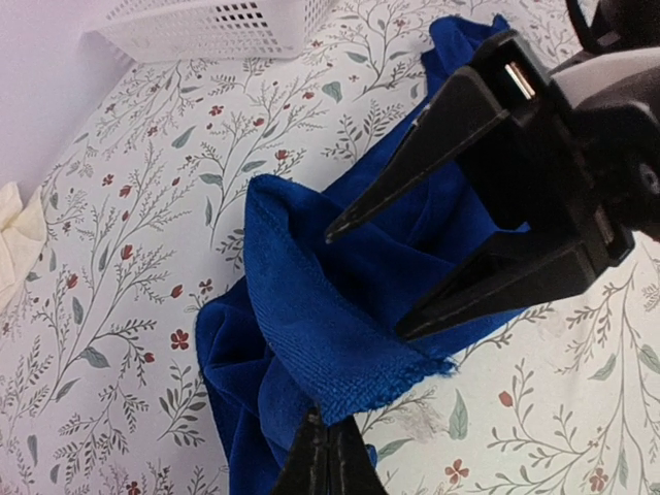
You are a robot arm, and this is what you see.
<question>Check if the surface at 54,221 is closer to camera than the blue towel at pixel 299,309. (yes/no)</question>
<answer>No.</answer>
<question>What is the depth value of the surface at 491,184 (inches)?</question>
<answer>About 5.8 inches from the camera.</answer>
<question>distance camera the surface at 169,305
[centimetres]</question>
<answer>Approximately 25.3 centimetres.</answer>
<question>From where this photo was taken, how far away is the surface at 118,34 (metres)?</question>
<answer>About 0.347 metres from the camera.</answer>
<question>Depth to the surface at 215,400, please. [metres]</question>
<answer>I'd say 0.214 metres.</answer>
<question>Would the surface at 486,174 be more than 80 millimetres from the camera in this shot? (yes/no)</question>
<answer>Yes.</answer>
